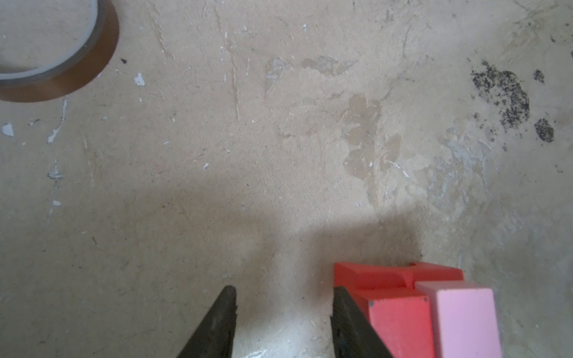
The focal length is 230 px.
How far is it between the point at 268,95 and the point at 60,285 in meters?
0.149

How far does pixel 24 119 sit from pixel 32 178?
33 millimetres

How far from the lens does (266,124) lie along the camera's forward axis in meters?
0.152

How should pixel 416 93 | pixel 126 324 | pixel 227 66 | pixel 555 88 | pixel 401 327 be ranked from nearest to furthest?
pixel 401 327, pixel 126 324, pixel 227 66, pixel 416 93, pixel 555 88

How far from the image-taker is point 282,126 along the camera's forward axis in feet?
0.505

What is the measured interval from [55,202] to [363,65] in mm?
210

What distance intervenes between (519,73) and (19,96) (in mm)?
358

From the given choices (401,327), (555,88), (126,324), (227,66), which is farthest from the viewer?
(555,88)

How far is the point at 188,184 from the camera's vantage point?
0.137m

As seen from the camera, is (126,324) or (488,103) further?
(488,103)

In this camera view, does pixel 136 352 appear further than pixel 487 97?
No

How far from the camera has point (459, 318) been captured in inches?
4.10

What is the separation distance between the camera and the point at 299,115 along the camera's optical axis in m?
0.157

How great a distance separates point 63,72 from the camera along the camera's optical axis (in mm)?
123

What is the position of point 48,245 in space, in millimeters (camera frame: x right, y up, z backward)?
(-123, -32, -120)

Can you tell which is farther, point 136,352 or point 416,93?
point 416,93

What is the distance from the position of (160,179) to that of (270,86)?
8.9 centimetres

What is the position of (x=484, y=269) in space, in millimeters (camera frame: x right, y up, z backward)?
(132, -56, -160)

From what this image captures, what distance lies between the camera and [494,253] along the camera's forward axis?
0.164 metres

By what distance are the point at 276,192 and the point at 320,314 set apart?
0.070 m

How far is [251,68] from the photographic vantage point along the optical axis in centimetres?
15.8

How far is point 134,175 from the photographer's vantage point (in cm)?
13.3

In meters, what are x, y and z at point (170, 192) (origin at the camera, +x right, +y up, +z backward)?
(-0.067, -0.007, -0.135)
